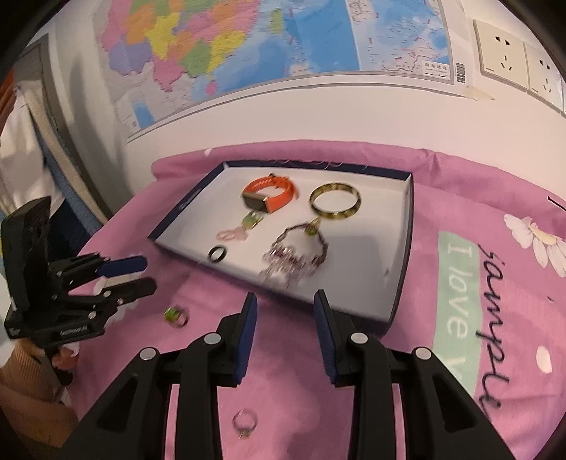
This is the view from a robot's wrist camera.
In terms of distance to the camera, between the point at (324,147) and the point at (285,300) the larger belongs to the point at (324,147).
The distance between the lens and the point at (309,239) is 8.8 inches.
The camera sees the point at (461,300) at a depth of 5.4 inches.
